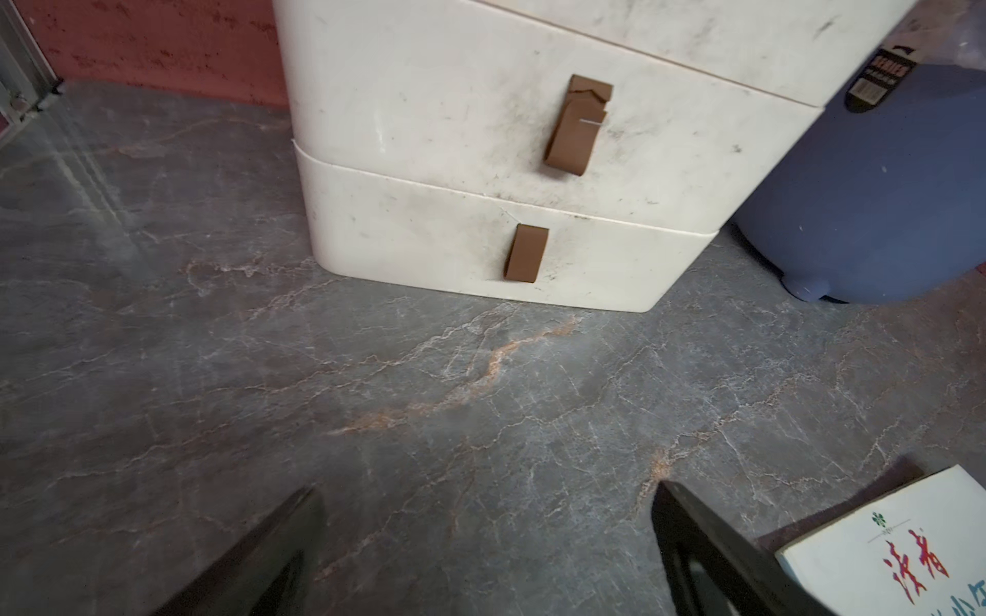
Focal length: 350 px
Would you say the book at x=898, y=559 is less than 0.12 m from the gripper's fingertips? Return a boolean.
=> false
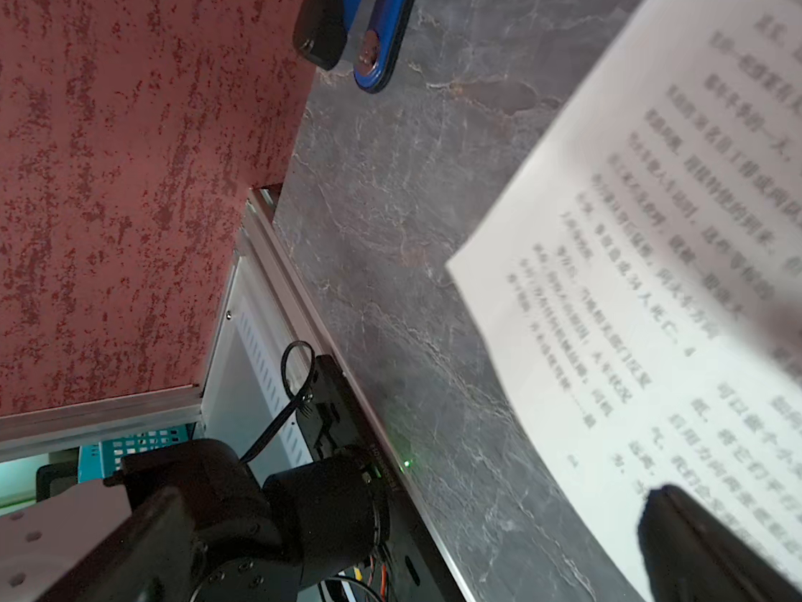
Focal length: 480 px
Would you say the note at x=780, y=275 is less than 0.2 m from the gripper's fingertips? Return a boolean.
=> true
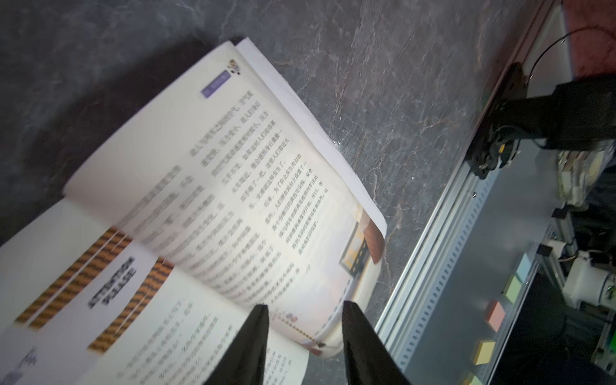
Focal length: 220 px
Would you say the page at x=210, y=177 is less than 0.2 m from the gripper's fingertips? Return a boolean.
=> true
